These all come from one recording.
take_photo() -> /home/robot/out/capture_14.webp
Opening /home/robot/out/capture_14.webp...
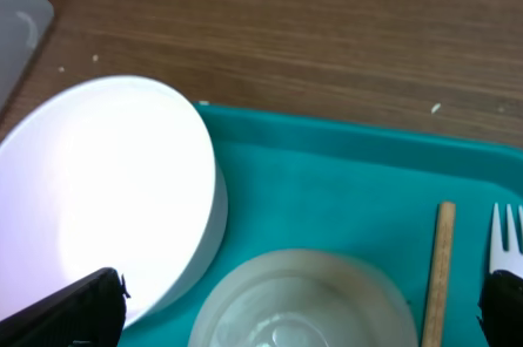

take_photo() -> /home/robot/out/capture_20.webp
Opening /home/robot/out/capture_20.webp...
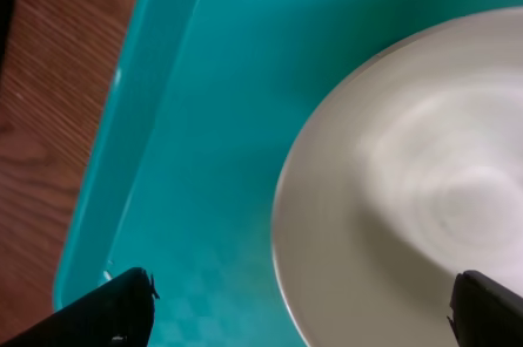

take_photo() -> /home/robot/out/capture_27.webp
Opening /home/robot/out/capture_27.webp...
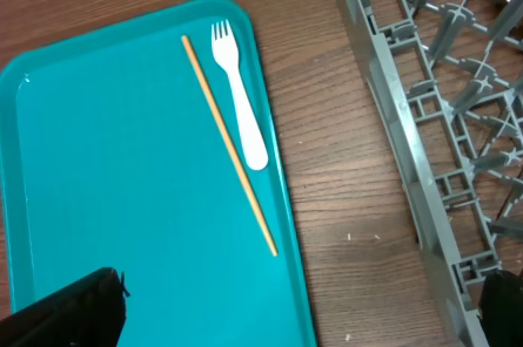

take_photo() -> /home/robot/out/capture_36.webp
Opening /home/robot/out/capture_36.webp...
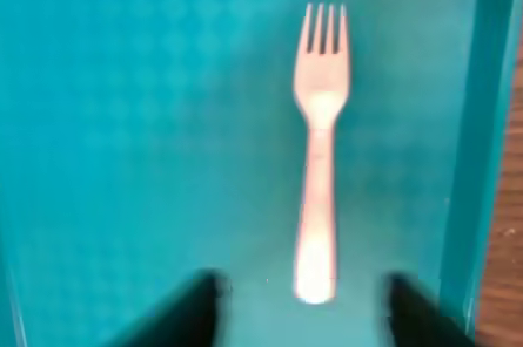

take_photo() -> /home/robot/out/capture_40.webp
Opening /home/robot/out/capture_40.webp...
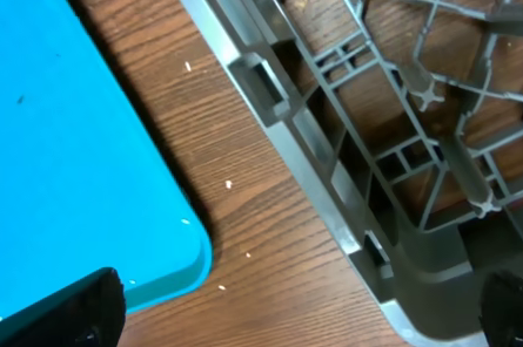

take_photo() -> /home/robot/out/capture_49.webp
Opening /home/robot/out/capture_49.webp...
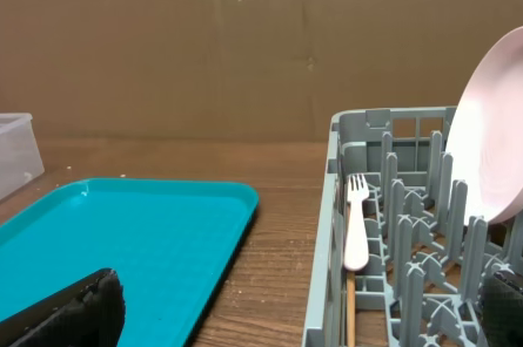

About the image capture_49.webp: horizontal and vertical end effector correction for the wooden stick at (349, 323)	35 millimeters to the right and 164 millimeters down
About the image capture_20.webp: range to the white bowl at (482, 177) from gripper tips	82 millimeters
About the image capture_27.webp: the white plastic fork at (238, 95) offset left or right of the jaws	65 millimeters to the left
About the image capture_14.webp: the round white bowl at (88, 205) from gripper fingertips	161 millimeters
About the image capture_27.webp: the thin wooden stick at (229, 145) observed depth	373 millimeters
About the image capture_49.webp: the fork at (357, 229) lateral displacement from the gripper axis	52 millimeters to the right
